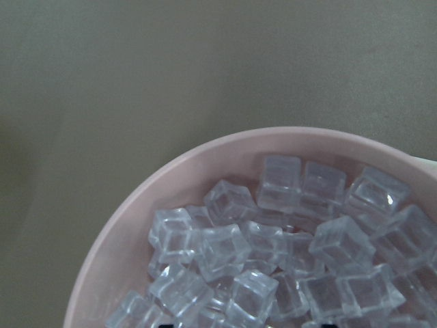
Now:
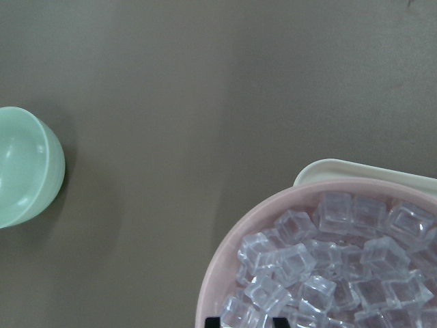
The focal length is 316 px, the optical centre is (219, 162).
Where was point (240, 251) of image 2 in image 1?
[151, 232]
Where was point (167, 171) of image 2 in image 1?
[94, 143]
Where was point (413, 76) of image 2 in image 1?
[389, 41]
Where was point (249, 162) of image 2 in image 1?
[192, 135]
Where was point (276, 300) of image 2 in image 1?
[193, 300]
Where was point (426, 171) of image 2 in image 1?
[401, 150]
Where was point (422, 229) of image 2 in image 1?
[391, 204]
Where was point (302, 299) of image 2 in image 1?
[231, 301]
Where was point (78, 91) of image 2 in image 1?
[2, 49]
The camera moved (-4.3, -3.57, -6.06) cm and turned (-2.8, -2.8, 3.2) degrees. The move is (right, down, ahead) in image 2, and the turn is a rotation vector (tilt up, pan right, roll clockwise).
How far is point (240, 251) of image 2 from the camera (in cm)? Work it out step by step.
In image 1: (151, 232)
Lens distortion: small
Without the rotation = (151, 232) rotated by (2.8, 2.8, -3.2) degrees = (171, 219)
Parallax in x = 171 - 240 = -69 px
Pixels from centre = 171 - 219 = -48 px
Depth = (focal length * move right - pixels from centre * move ahead) / parallax = (316 * (-4.3) - (-48) * (-6.06)) / (-69) = (-1358.8 - 290.88) / (-69) = -1649.68 / (-69) = 23.9 cm
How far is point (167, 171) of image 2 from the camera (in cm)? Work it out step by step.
In image 1: (94, 143)
Lens distortion: small
Without the rotation = (94, 143) rotated by (2.8, 2.8, -3.2) degrees = (110, 134)
Parallax in x = 110 - 167 = -57 px
Pixels from centre = 110 - 219 = -109 px
Depth = (focal length * move right - pixels from centre * move ahead) / parallax = (316 * (-4.3) - (-109) * (-6.06)) / (-57) = (-1358.8 - 660.54) / (-57) = -2019.34 / (-57) = 35.4 cm
